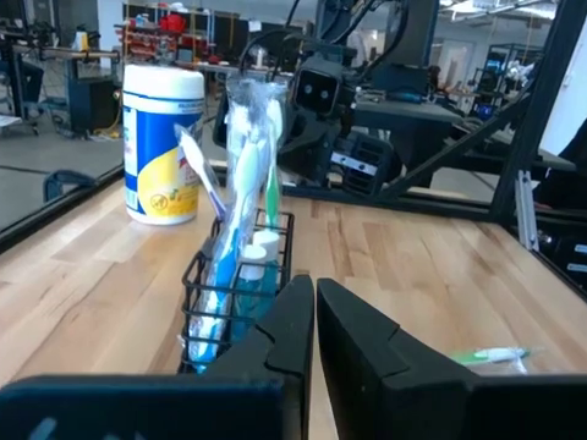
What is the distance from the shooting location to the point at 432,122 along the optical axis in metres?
0.985

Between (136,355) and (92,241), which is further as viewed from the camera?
(92,241)

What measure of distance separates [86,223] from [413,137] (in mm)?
799

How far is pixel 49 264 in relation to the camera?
41.0cm

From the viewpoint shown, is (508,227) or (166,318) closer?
(166,318)

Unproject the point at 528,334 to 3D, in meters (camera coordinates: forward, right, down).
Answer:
(0.424, 0.249, 0.121)

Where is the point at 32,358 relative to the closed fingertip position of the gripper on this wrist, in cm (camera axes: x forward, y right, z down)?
(19.0, -21.1, 8.9)

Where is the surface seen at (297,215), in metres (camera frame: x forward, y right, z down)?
(0.626, 0.006, -0.007)

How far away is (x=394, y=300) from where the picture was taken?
449 millimetres

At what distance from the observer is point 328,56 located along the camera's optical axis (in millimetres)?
417

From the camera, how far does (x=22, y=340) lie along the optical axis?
1.030 feet

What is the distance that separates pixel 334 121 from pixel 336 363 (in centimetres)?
35.6

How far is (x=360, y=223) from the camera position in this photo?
633 mm

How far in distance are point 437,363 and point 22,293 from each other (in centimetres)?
41.4

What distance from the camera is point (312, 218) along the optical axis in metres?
0.623

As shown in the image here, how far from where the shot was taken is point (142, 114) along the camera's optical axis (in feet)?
1.578

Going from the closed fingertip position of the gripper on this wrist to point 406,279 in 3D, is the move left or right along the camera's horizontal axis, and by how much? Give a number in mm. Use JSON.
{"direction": "right", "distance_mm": 133}

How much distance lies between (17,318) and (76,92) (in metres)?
3.475

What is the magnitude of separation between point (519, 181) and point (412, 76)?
589mm

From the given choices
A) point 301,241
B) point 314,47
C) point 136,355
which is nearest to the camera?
point 136,355

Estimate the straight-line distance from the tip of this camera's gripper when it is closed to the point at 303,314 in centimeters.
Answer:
2.9

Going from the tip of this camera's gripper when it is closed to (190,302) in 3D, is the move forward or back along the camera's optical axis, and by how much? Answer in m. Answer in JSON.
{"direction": "forward", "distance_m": 0.152}

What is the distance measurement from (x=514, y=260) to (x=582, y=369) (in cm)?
22.1

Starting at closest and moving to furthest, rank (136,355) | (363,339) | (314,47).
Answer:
(363,339) → (136,355) → (314,47)

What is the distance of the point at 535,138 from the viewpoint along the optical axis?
2.176 ft

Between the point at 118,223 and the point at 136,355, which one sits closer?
the point at 136,355

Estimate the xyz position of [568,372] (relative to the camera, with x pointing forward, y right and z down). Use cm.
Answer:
(37.9, 25.9, 14.4)
